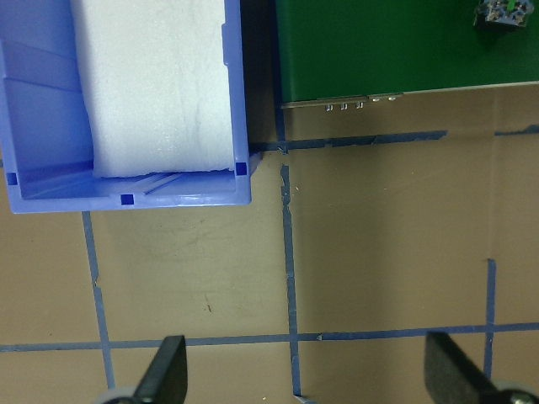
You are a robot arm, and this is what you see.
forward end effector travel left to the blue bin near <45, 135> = 0.205 meters
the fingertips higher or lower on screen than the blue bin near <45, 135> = lower
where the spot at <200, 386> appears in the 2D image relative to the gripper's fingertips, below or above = below
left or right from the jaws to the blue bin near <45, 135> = left
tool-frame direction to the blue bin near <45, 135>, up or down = up
